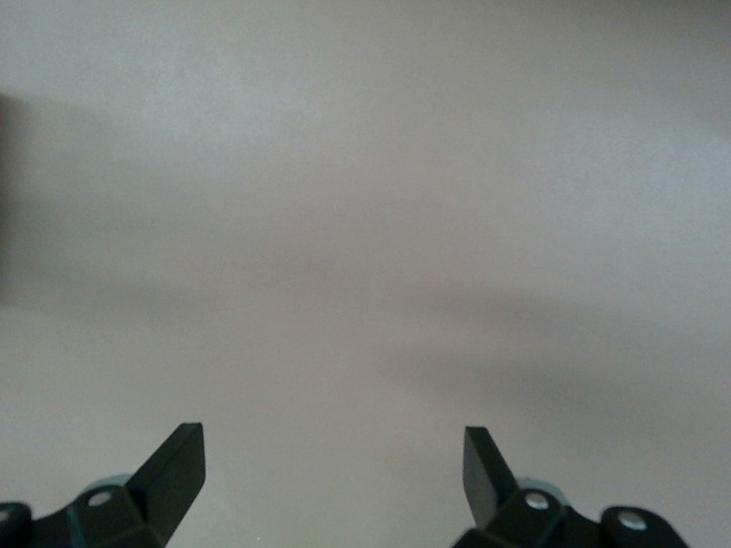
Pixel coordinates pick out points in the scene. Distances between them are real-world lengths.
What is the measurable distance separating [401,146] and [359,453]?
0.38 metres

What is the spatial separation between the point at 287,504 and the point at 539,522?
56.3cm

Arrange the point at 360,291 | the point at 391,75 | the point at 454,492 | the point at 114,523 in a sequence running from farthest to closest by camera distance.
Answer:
the point at 454,492 → the point at 360,291 → the point at 391,75 → the point at 114,523

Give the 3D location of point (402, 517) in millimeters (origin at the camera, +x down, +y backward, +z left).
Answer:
(320, -580, -45)

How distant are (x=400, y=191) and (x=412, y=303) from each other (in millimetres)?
130

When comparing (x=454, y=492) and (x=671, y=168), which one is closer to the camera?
(x=671, y=168)

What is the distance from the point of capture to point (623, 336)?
52.1cm

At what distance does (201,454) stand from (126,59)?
0.48 metres

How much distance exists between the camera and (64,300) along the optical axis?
53.3 cm

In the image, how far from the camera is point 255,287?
52.2 centimetres

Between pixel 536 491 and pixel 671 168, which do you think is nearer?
pixel 536 491

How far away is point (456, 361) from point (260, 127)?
0.35 m

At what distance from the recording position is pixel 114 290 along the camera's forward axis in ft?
1.73

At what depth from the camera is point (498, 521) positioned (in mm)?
100

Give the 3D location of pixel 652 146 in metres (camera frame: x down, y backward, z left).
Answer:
(-0.140, -0.476, -0.309)

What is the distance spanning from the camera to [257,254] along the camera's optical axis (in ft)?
1.69

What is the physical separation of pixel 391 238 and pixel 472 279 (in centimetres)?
10.6

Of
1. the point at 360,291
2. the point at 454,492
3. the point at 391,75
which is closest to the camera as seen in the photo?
the point at 391,75

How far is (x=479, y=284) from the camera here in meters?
0.51

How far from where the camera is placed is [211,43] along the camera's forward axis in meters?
0.47

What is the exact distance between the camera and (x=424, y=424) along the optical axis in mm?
552

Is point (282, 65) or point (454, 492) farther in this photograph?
point (454, 492)

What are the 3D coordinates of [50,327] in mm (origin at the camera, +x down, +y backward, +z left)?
(63, -541, 392)
